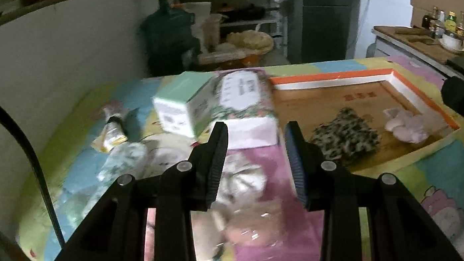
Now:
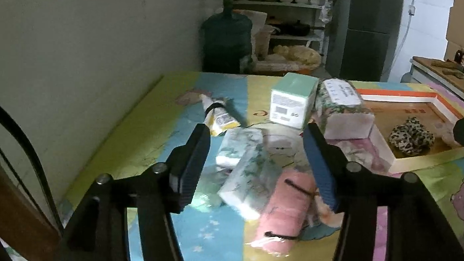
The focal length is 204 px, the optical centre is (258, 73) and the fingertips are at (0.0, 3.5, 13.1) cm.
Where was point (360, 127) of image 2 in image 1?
[258, 134]
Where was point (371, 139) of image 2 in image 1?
[281, 146]
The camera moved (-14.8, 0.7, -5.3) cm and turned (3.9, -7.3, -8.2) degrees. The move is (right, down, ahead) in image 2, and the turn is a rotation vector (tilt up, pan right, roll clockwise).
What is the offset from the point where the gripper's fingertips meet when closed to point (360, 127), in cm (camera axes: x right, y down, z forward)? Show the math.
In image 1: (258, 134)
Lens distortion: too large to triangulate
Estimated depth ~ 29.9 cm
Right of the camera ~ 16.9 cm
Down from the camera ~ 8.9 cm
From the fingertips = (right, down, depth) - fingertips = (16.9, 8.9, 29.9) - (0.0, 3.5, 13.1) = (16.9, 5.4, 16.8) cm
Is that point where the fingertips would close? no
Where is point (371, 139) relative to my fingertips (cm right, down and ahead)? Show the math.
In image 1: (281, 146)
Lens distortion: too large to triangulate
Estimated depth ~ 29.6 cm
Right of the camera ~ 19.3 cm
Down from the camera ~ 11.1 cm
From the fingertips = (right, down, depth) - fingertips = (19.3, 11.1, 29.6) - (0.0, 3.5, 13.1) = (19.3, 7.6, 16.5) cm
Is that point where the fingertips would close? no
